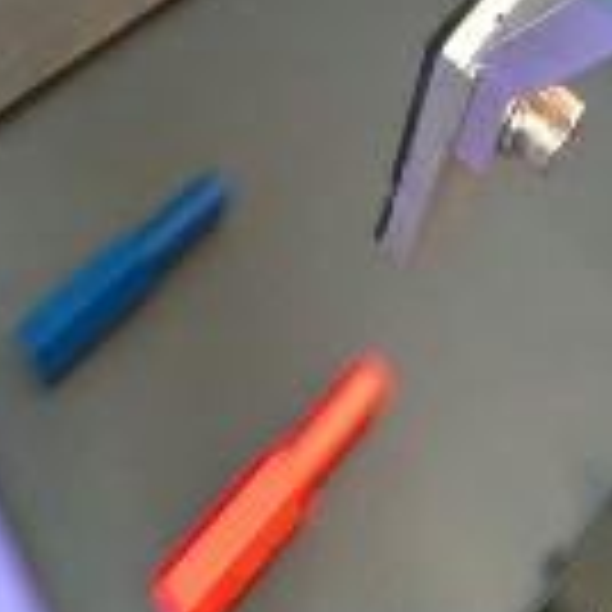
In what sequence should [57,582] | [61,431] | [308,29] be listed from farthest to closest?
1. [308,29]
2. [61,431]
3. [57,582]

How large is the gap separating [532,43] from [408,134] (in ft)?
0.086

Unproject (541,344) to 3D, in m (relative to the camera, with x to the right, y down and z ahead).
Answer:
(0.096, 0.011, 0.314)

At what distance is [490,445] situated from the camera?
293 mm

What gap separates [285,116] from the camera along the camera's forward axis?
0.353 metres

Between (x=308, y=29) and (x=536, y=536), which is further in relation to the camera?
(x=308, y=29)

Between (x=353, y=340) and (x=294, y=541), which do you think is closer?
(x=294, y=541)

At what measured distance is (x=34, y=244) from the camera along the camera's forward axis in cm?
31.0

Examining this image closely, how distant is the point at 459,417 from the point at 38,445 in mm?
165

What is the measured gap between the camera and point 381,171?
34.4 cm

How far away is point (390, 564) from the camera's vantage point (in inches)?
10.65

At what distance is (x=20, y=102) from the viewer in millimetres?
342

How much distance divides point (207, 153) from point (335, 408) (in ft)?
0.394

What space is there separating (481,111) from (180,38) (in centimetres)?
28.3

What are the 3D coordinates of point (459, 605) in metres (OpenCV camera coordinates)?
(0.052, 0.077, 0.268)

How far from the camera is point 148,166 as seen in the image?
0.333 m

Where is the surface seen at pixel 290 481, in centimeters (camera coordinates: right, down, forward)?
(-0.6, 4.6, 25.8)

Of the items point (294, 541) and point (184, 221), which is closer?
point (294, 541)

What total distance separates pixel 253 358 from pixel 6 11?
0.175 meters

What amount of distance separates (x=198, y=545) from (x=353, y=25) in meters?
0.230

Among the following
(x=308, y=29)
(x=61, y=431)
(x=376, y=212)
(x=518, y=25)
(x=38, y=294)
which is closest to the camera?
(x=518, y=25)

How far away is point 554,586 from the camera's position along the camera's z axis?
0.271m

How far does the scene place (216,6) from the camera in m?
0.381
